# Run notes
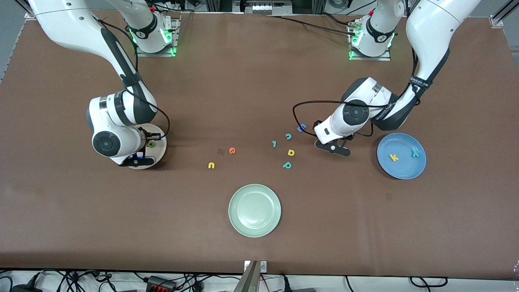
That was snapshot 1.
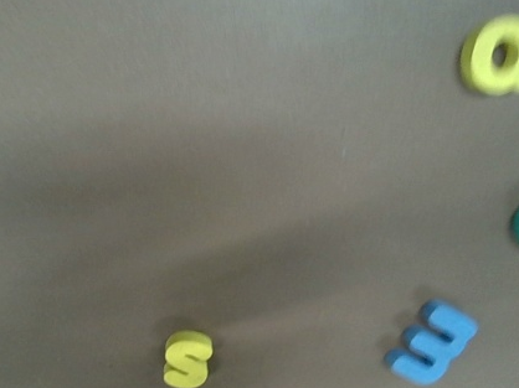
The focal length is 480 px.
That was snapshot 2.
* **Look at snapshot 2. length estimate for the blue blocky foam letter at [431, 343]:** 3.8cm.
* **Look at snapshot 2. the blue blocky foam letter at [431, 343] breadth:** 2.3cm.
